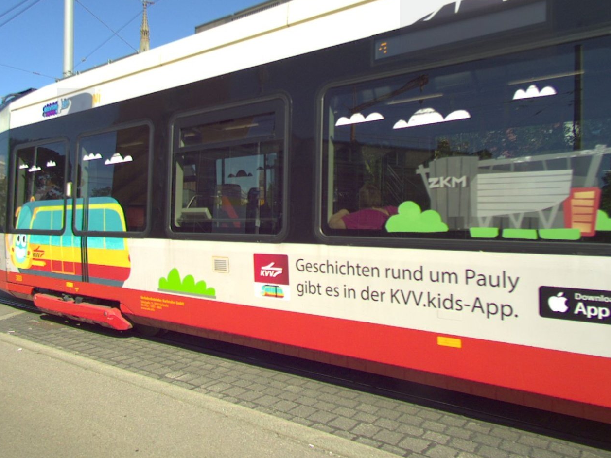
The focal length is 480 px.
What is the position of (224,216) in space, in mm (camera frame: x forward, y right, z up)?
(4426, -752, 115)

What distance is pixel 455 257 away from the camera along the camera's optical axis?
11.0ft

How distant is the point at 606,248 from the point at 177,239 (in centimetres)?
347

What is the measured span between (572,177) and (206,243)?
293cm

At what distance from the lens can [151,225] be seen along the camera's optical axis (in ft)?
16.3

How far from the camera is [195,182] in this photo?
187 inches

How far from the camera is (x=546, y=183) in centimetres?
308

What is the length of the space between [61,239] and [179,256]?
224cm

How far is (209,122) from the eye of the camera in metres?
4.70

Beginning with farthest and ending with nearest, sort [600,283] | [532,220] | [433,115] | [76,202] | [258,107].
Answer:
[76,202]
[258,107]
[433,115]
[532,220]
[600,283]

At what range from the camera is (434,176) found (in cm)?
345

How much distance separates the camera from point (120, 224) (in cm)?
528

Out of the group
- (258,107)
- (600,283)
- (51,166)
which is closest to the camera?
(600,283)

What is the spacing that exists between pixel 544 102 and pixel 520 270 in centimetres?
219

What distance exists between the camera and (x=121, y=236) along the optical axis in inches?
208

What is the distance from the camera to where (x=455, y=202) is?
3.33m

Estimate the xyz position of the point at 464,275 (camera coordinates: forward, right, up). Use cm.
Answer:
(328, 101, -28)

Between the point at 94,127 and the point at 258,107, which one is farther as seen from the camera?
the point at 94,127

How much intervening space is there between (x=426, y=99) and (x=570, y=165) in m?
0.97

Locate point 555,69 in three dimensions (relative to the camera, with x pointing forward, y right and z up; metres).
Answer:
(4.66, 2.25, 1.42)

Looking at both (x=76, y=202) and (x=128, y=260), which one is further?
(x=76, y=202)

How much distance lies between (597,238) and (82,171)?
17.7ft

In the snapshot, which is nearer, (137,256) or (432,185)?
(432,185)
